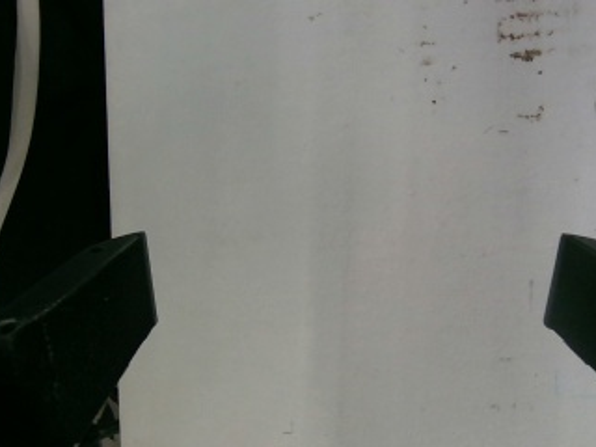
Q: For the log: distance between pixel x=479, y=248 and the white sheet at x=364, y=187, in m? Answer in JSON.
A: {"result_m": 0.072}
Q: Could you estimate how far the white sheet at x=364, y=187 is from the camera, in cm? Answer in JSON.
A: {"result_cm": 22.6}
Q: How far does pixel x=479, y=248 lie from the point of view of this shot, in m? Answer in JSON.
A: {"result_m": 0.221}
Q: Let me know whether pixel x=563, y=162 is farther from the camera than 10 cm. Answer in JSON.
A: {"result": true}
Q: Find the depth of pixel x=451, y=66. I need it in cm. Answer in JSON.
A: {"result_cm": 22.0}
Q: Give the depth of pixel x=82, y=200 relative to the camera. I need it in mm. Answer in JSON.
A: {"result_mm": 274}
